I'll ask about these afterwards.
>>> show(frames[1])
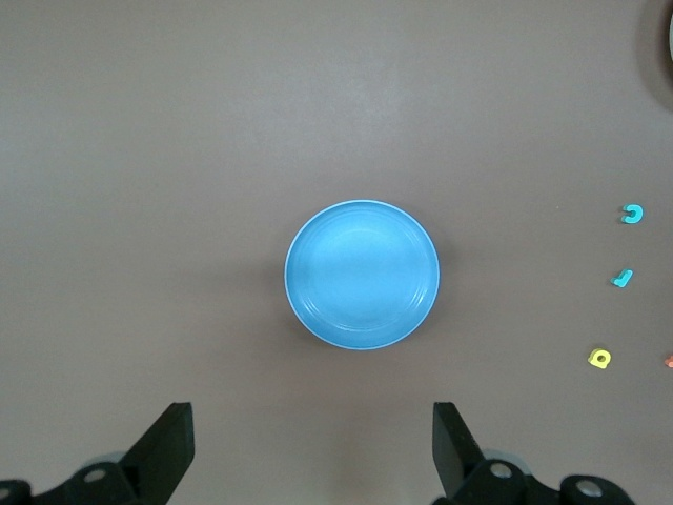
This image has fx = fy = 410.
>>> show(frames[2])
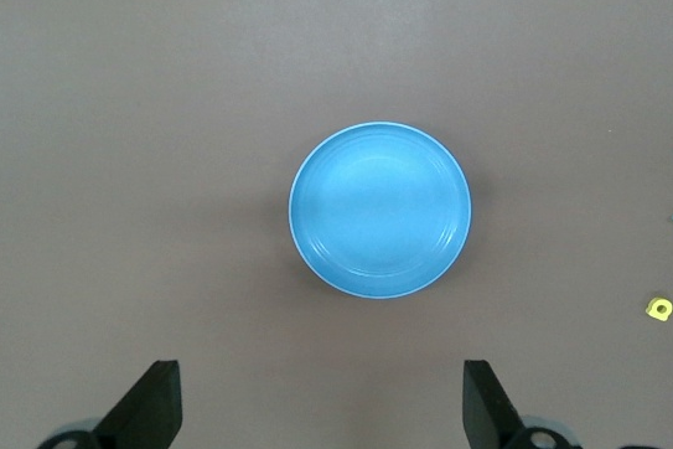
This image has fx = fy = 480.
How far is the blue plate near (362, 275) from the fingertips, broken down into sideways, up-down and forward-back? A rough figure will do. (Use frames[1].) right: 2 inches, up: 0 inches and forward: 15 inches
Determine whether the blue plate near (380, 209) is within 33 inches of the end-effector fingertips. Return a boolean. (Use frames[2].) true
